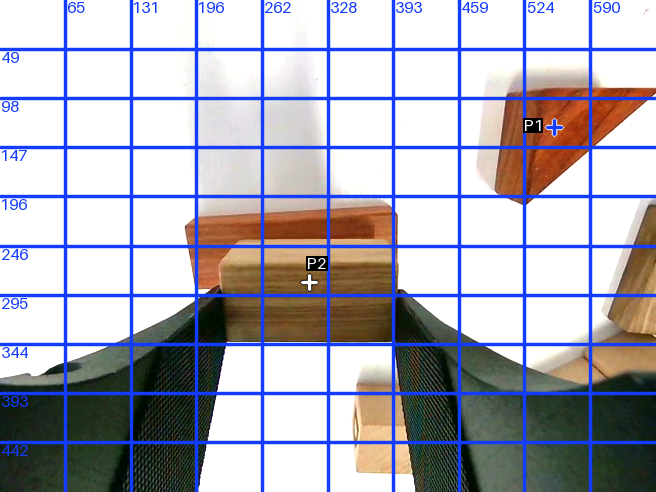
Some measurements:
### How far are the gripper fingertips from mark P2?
Something like 17 mm.

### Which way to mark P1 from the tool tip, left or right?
That's right.

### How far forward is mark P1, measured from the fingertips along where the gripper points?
Looks like 44 mm.

